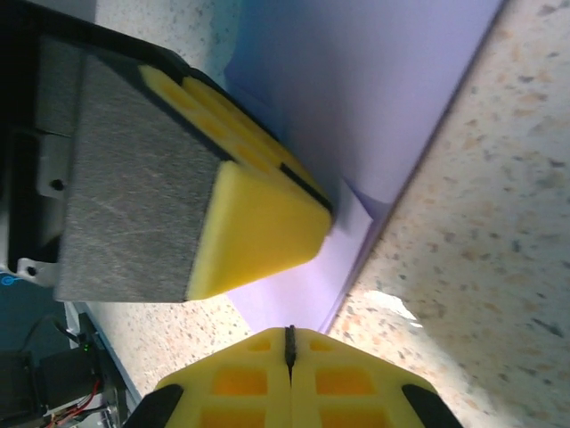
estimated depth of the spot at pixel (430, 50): 0.084m
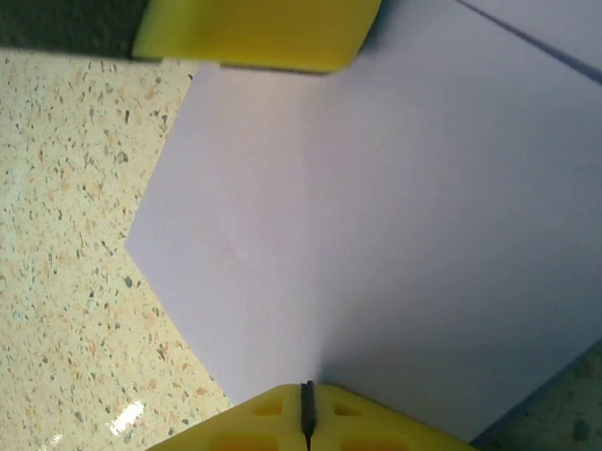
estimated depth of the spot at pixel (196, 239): 0.115m
